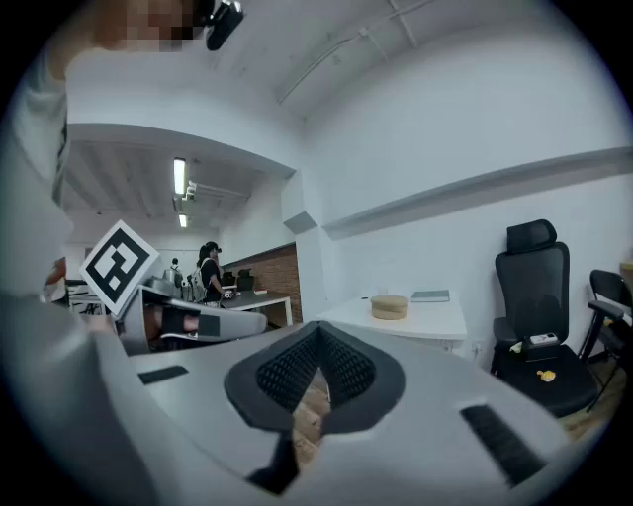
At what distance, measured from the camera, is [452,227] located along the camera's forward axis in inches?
32.82

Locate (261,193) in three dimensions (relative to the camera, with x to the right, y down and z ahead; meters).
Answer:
(-1.125, -1.113, 2.846)

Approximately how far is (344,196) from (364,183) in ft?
0.718

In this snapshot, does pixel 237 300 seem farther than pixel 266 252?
No

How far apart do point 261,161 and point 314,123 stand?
1.013 meters

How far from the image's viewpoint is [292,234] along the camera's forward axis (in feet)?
6.617

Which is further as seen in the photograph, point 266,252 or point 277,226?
point 266,252

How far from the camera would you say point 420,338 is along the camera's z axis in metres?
0.475

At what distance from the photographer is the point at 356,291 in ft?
4.538

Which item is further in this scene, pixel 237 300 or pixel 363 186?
pixel 237 300

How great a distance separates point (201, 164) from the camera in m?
2.190

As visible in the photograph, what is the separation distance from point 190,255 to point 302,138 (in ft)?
19.983

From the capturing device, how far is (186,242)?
488.9 cm

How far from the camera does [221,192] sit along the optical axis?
297.6 centimetres

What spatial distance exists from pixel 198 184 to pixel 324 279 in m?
3.104

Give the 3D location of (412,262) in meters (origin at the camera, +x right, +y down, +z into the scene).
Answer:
(0.744, 0.114, 1.036)

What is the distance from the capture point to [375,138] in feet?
3.573

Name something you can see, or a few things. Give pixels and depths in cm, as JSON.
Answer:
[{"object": "box", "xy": [391, 305], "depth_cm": 68.1}]
